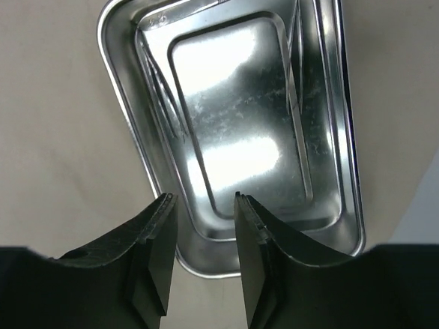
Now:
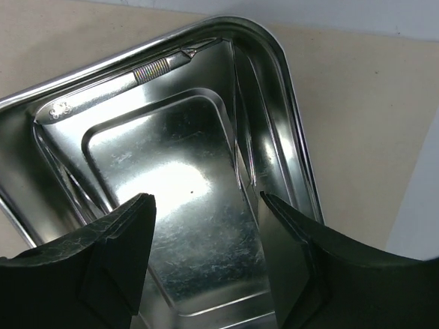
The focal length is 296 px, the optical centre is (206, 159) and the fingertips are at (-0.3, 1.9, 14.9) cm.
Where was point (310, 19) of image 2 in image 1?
out of view
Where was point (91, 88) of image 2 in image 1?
[183, 3]
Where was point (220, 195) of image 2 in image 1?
[268, 110]
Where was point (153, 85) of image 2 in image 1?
[230, 4]
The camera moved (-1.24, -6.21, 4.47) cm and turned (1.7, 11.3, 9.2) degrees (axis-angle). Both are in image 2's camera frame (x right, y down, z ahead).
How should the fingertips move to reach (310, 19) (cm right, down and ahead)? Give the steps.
In image 1: out of view, so can't triangulate
Estimated depth: about 16.9 cm
Right of the camera = (x - centre x) * depth / focal length = (310 - 206) * 16.9 / 296 = 5.9 cm
Down from the camera = (y - centre y) * depth / focal length = (19 - 159) * 16.9 / 296 = -8.0 cm
Offset = (right, down, depth) - fingertips = (5.9, -8.0, 16.9) - (-0.3, 1.9, 14.9) = (6.2, -9.9, 2.0) cm
Between the fingers? no
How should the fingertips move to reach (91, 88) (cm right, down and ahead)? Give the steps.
In image 1: (183, 3)
Lens distortion: small
Without the rotation = (183, 3) rotated by (-1.7, -11.3, -9.2) degrees = (98, 18)
Parallax in y = 18 - 88 = -70 px
Pixels from centre = 18 - 159 = -141 px
Depth = (focal length * move down - pixels from centre * move ahead) / parallax = (296 * (-6.21) - (-141) * 4.47) / (-70) = (-1838.16 - (-630.27)) / (-70) = -1207.89 / (-70) = 17.3 cm
Right of the camera = (x - centre x) * depth / focal length = (91 - 206) * 17.3 / 296 = -6.7 cm
Down from the camera = (y - centre y) * depth / focal length = (88 - 159) * 17.3 / 296 = -4.1 cm
Offset = (right, down, depth) - fingertips = (-6.7, -4.1, 17.3) - (-0.3, 1.9, 14.9) = (-6.4, -6.0, 2.4) cm
Between the fingers? no
